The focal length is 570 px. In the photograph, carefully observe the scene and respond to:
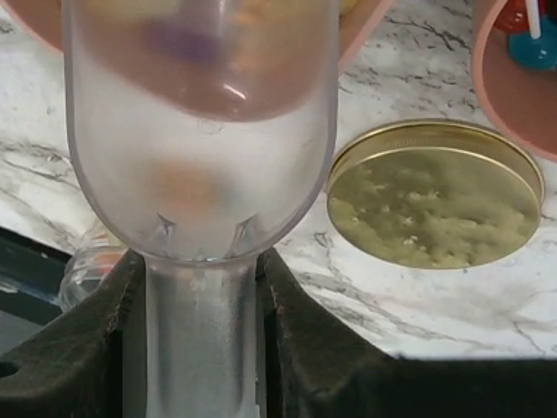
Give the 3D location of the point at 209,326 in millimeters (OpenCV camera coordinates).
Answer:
(-15, 26, 126)

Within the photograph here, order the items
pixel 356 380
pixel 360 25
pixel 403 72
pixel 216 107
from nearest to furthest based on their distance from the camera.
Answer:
pixel 356 380, pixel 216 107, pixel 360 25, pixel 403 72

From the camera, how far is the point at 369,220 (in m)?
0.25

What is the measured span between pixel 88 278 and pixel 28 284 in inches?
7.10

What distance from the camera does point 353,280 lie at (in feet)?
1.03

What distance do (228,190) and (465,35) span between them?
105 millimetres

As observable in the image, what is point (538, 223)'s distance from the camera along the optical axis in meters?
0.23

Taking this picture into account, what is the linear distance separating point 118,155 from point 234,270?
3.5 cm

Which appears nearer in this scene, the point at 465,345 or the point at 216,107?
the point at 216,107

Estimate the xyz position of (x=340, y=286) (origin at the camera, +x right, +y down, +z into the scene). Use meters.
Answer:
(0.034, 0.042, 0.323)

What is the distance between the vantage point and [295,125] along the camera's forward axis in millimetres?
119

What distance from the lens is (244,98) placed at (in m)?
0.11

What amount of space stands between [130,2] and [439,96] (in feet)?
0.42

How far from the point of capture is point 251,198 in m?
0.12

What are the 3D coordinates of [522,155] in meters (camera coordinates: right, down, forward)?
(0.089, -0.020, 0.215)

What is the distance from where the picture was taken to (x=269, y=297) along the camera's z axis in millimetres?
106

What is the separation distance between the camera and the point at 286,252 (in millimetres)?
305

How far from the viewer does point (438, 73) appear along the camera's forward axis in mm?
195

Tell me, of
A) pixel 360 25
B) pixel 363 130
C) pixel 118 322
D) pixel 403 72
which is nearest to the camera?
pixel 118 322

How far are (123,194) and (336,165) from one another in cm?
13.1

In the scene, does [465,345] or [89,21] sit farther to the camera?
[465,345]

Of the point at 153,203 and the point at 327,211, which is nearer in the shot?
the point at 153,203

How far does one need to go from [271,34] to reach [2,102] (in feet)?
0.62
